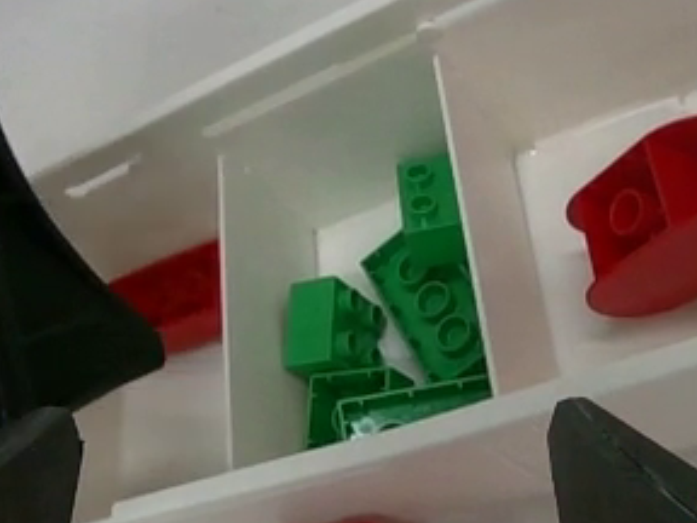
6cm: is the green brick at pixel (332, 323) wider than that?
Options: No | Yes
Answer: No
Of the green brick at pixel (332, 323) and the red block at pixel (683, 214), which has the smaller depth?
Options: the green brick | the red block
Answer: the red block
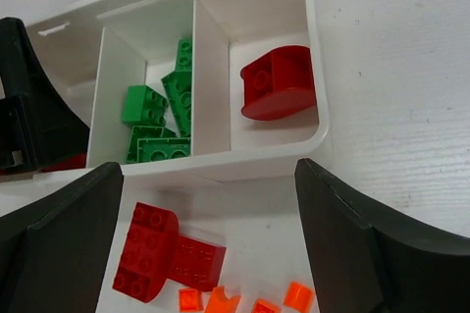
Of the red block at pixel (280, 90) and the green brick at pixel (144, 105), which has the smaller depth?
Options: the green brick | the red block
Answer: the red block
